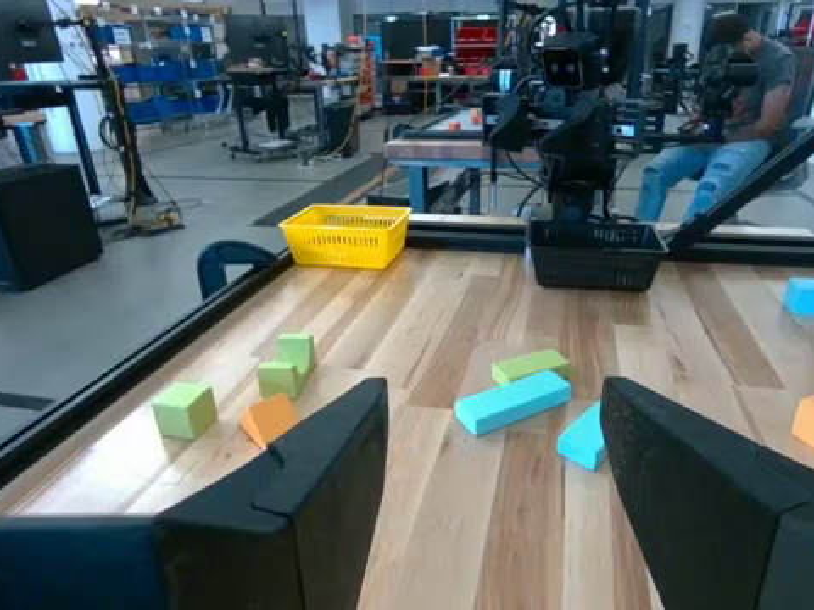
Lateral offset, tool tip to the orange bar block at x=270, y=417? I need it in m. left by 0.141 metres
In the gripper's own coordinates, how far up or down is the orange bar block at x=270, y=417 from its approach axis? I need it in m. down by 0.150 metres
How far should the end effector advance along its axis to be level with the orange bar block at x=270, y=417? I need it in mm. 244 millimetres
